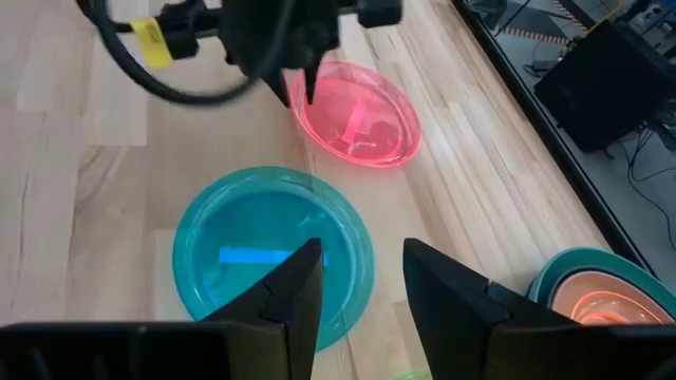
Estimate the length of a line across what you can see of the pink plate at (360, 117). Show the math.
Actual size ≈ 16.1 cm
Opposite edges: (298, 75), (414, 152)
Apparent size = √((414 − 298)² + (152 − 75)²) = 139 px
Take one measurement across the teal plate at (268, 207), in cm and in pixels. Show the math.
Actual size ≈ 15.9 cm
Opposite edges: (178, 228), (373, 277)
Apparent size = √((373 − 178)² + (277 − 228)²) = 201 px
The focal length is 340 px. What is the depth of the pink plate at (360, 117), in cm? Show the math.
Depth = focal length × actual size ÷ apparent size = 340 × 16.1 ÷ 139 = 39.4 cm
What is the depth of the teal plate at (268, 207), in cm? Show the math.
Depth = focal length × actual size ÷ apparent size = 340 × 15.9 ÷ 201 = 26.9 cm
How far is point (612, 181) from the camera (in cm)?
213.9
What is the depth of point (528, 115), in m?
0.534
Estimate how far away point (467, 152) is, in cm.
43.3
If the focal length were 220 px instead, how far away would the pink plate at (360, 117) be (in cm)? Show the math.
Depth = focal length × actual size ÷ apparent size = 220 × 16.1 ÷ 139 = 25.5 cm
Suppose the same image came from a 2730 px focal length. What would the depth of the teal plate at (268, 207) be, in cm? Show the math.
Depth = focal length × actual size ÷ apparent size = 2730 × 15.9 ÷ 201 = 216.0 cm
